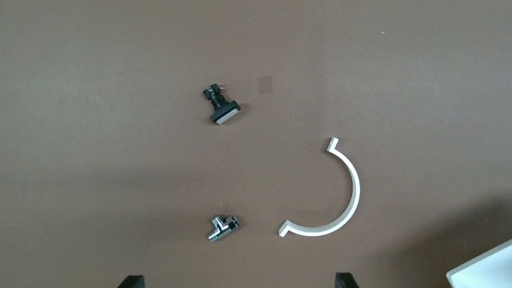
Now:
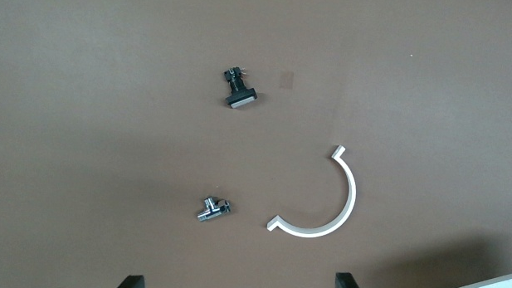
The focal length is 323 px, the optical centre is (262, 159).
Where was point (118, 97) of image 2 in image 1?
[107, 139]
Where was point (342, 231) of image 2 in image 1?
[354, 221]
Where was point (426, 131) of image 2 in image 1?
[415, 104]
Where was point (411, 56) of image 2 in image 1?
[382, 33]
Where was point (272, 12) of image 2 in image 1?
[236, 22]
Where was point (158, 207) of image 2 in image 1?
[169, 237]
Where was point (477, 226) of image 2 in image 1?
[490, 186]
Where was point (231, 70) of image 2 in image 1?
[210, 87]
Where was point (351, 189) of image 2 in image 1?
[354, 178]
